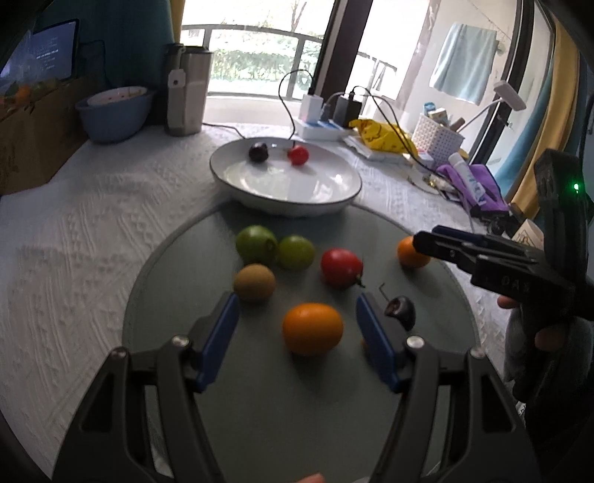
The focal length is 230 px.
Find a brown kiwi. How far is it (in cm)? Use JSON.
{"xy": [254, 282], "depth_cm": 14.1}
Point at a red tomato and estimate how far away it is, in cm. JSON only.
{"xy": [340, 267], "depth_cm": 16.2}
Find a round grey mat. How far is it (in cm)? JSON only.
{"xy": [282, 401], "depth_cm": 10.9}
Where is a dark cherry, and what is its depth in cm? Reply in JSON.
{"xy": [400, 310], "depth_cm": 14.7}
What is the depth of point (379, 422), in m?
0.104
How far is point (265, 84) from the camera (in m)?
1.585
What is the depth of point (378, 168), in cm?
37.8
